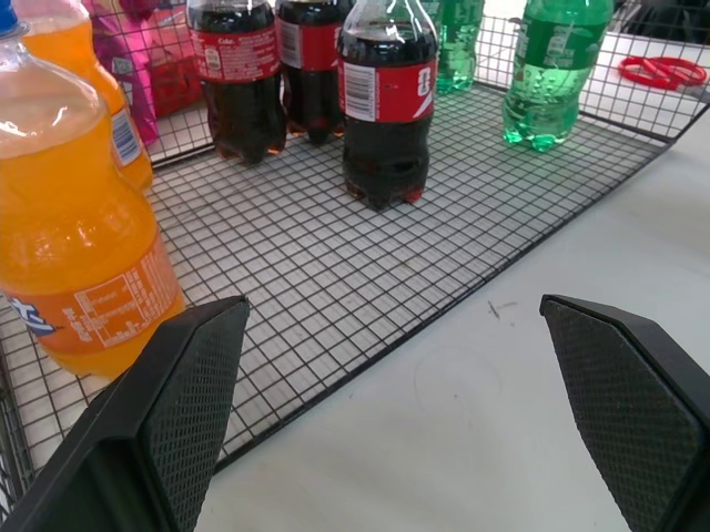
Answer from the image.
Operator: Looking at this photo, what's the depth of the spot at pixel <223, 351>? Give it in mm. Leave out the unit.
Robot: 87
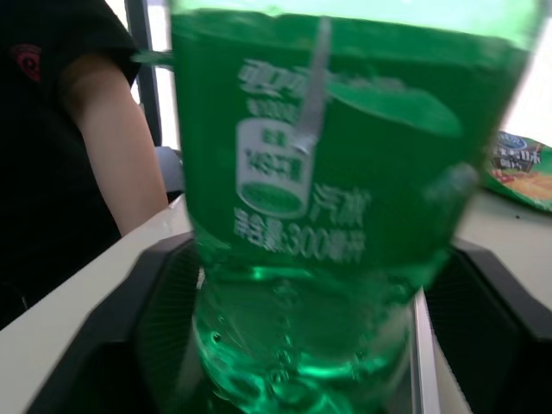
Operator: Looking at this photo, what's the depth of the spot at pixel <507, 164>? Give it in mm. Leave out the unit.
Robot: 410
